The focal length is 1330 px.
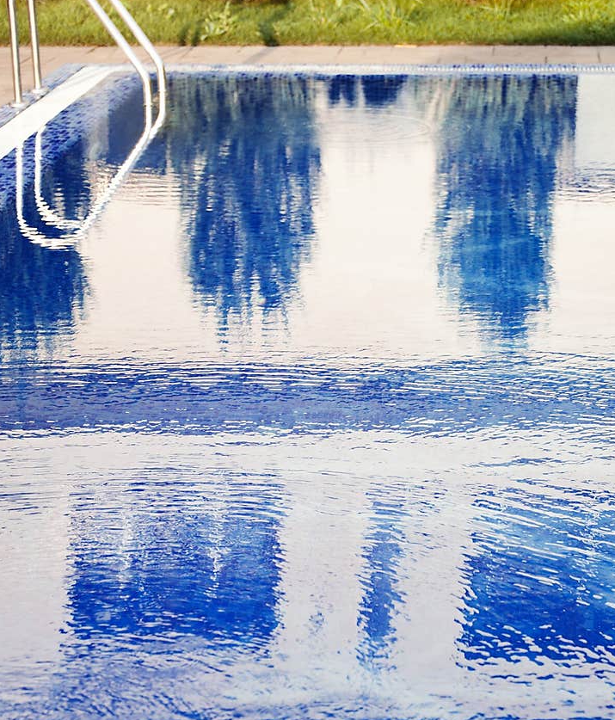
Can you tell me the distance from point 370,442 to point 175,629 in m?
1.23

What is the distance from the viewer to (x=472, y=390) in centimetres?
491

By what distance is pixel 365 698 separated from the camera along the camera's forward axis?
126 inches

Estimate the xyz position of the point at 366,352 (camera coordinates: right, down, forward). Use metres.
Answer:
(0.24, -0.03, 5.32)

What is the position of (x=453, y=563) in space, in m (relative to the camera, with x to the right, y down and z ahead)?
(0.42, 0.58, 3.76)

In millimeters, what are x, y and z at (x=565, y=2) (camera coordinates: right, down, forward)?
(2597, -3601, 13331)

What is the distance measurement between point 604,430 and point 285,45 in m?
8.48

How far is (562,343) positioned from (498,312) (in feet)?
1.47

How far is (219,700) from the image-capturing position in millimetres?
3212

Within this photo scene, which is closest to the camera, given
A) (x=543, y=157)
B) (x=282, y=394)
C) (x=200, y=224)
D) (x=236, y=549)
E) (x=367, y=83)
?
(x=236, y=549)

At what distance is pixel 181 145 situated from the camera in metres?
8.78

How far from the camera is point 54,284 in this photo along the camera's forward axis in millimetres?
6191

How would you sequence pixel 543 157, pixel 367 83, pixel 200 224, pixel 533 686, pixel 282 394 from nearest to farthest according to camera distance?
pixel 533 686 < pixel 282 394 < pixel 200 224 < pixel 543 157 < pixel 367 83

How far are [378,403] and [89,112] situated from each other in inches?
226

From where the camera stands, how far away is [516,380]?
5003 millimetres

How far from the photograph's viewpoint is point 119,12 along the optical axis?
9162mm

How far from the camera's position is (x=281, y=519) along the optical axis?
4002 millimetres

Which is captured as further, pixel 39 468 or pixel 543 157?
pixel 543 157

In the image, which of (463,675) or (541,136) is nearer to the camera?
(463,675)

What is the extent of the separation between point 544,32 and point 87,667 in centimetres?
1003

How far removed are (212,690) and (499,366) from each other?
2277mm

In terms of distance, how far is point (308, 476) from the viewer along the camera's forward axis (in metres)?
4.25

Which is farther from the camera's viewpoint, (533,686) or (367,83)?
(367,83)
